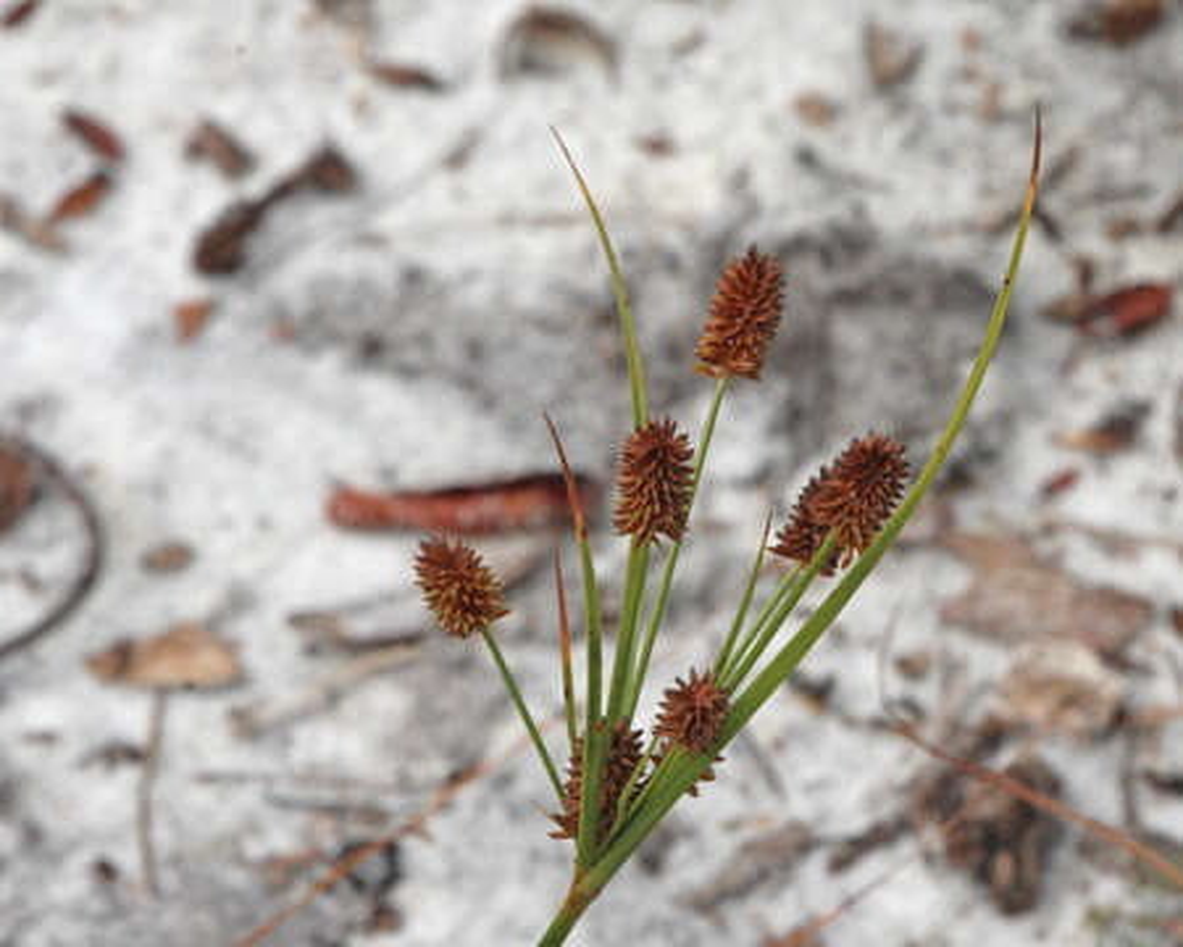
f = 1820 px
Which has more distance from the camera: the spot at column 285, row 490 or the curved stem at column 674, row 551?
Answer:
the spot at column 285, row 490
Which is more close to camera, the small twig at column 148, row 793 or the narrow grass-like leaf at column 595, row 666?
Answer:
the narrow grass-like leaf
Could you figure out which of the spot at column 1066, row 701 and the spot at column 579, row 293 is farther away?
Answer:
the spot at column 579, row 293
